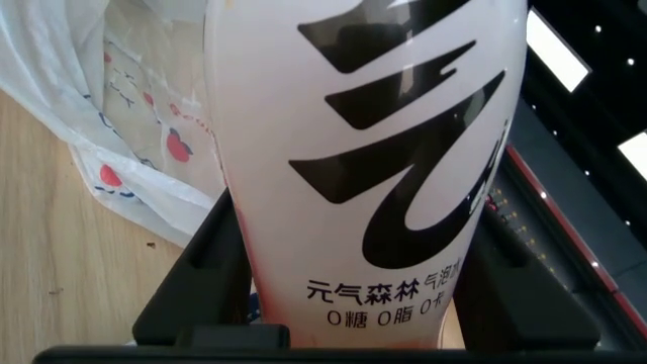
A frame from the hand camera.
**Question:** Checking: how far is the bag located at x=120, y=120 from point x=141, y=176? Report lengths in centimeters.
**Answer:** 6.9

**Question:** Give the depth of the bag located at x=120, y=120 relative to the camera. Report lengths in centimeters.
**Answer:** 22.0

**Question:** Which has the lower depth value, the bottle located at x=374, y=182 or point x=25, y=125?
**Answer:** bottle located at x=374, y=182

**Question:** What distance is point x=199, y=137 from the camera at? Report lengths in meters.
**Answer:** 0.310

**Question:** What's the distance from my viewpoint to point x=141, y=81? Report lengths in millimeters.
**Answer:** 274

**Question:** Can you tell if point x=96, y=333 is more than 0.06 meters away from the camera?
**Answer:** yep

